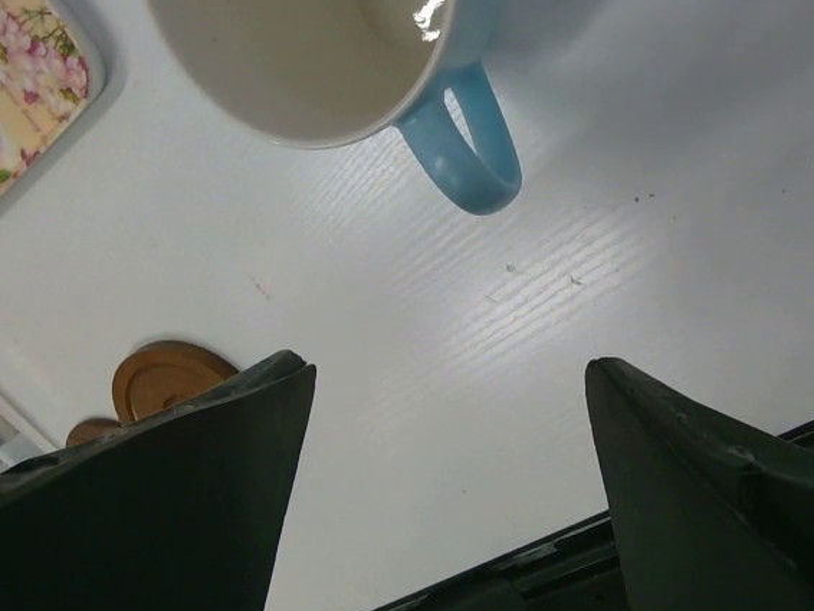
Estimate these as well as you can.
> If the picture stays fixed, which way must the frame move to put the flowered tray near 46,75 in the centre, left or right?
left
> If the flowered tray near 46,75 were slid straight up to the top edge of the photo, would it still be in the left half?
yes
